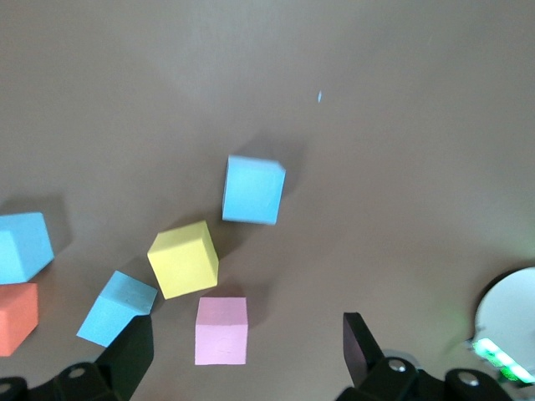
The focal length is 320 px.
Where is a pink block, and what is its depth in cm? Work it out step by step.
Pixel: (221, 326)
Opposite edges: (221, 297), (221, 363)
Size in the image = 363 - 297 = 66 px
Physical size ≈ 8.0 cm
Distance from the camera = focal length × physical size / size in the image = 320 × 8.0 / 66 = 38.8 cm
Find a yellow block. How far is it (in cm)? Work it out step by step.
Pixel: (182, 256)
Opposite edges: (175, 229), (192, 292)
Size in the image = √((192 - 175)² + (292 - 229)²) = 65 px
Physical size ≈ 7.9 cm
Distance from the camera = focal length × physical size / size in the image = 320 × 7.9 / 65 = 38.9 cm
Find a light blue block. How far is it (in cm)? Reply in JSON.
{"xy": [125, 298], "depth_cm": 37.6}
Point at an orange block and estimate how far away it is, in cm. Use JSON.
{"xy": [19, 317], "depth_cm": 37.9}
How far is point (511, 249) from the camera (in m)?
0.48
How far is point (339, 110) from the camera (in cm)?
39.0
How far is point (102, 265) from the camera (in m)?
0.41
